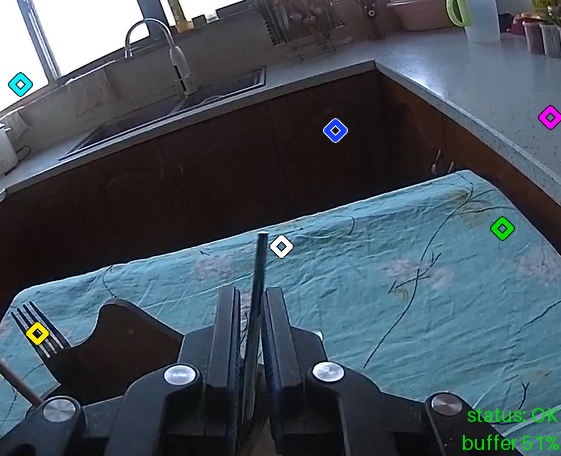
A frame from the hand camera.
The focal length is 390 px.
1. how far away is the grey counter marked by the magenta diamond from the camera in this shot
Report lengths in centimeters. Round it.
In this image, the depth of the grey counter marked by the magenta diamond is roughly 46 centimetres.
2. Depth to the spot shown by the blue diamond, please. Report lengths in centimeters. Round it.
The range from the camera to the spot shown by the blue diamond is 119 centimetres.
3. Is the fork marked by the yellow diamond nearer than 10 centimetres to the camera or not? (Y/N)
N.
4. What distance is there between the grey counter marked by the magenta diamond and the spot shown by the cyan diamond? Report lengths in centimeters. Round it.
The spot shown by the cyan diamond lies at a distance from the grey counter marked by the magenta diamond of about 232 centimetres.
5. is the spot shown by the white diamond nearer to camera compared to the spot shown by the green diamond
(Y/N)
N.
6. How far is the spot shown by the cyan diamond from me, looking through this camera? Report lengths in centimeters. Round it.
The estimated depth of the spot shown by the cyan diamond from the camera is 172 centimetres.
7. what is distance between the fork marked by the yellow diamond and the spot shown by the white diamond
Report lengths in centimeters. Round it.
The segment joining the fork marked by the yellow diamond and the spot shown by the white diamond has a length of 33 centimetres.
